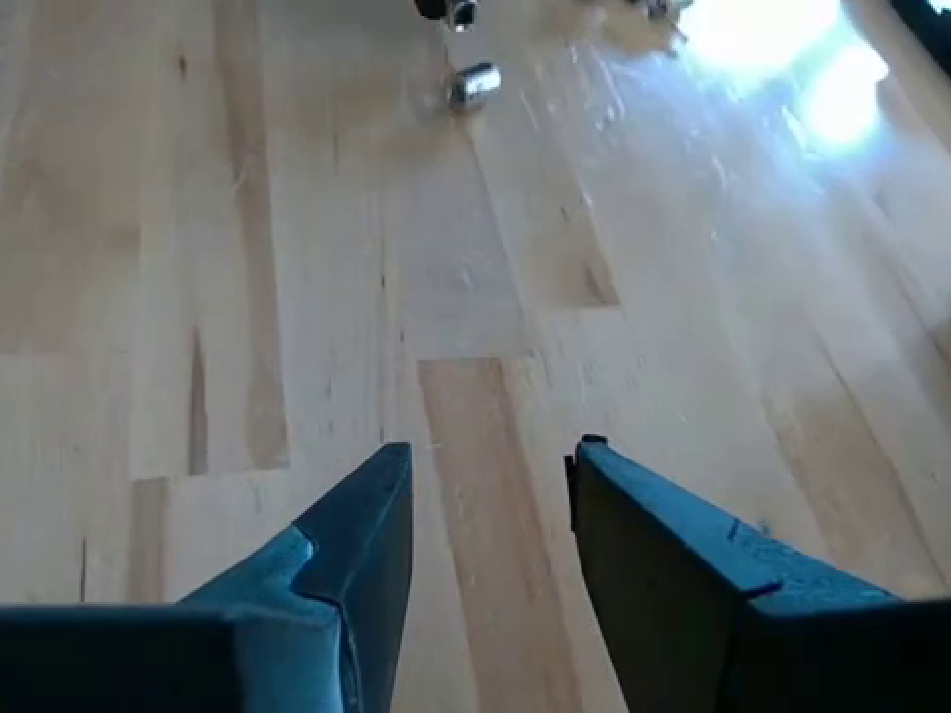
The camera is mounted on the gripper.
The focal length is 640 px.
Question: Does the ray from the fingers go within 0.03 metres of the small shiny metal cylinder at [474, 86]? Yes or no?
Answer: no

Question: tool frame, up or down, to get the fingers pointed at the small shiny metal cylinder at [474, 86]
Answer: up

